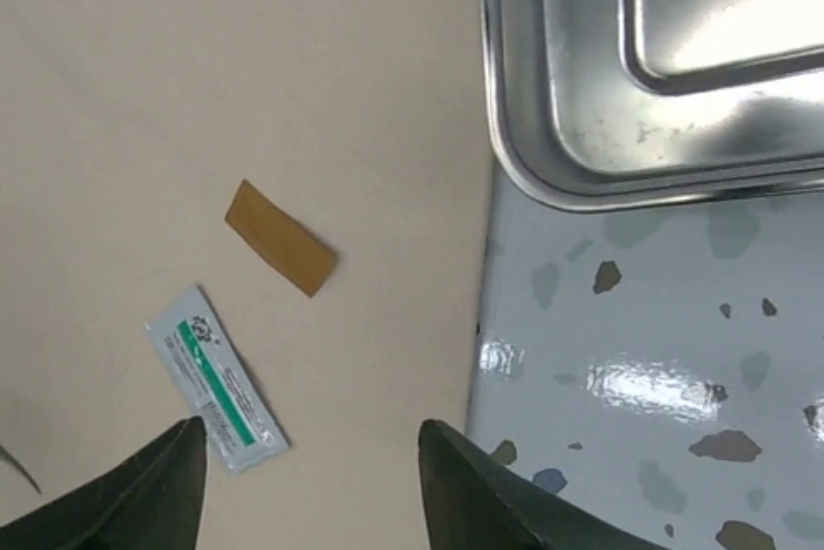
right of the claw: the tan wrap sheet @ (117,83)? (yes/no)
no

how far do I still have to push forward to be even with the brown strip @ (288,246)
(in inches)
about 5.5 in

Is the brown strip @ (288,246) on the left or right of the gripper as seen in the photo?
left

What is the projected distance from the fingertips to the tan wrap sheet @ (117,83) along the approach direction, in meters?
about 0.222 m

